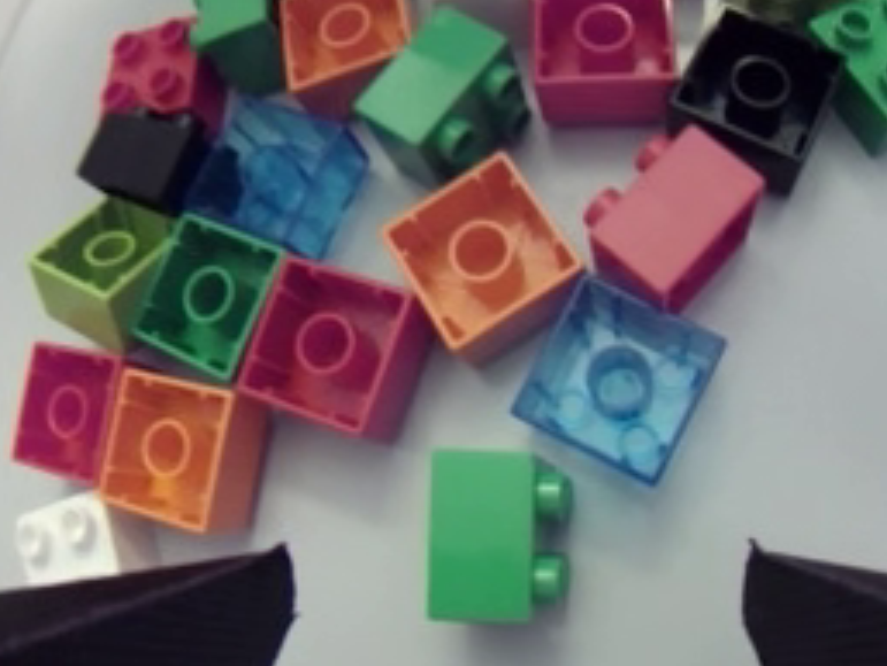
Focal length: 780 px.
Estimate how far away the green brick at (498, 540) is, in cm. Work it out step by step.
True size ~ 3.1 cm
Endpoints: (496, 624), (501, 451)
Size in the image = sqrt((501 - 496)**2 + (624 - 451)**2) = 173 px
Distance from the camera = focal length * true size / size in the image = 780 * 3.1 / 173 = 14.0 cm
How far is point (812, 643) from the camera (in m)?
0.09
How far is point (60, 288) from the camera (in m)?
0.16
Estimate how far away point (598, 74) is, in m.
0.17
